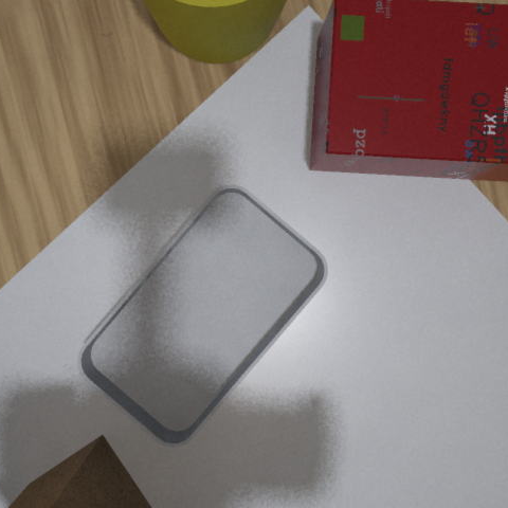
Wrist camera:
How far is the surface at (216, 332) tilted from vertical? 90°
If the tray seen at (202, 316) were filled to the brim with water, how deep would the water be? 17 mm
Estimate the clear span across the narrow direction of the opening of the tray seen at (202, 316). 59 mm
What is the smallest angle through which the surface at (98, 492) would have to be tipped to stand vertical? 0°
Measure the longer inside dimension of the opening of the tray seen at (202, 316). 104 mm
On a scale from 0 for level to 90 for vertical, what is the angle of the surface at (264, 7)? 88°
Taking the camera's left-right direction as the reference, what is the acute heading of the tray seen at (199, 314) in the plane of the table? 50°
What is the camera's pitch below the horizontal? 88°
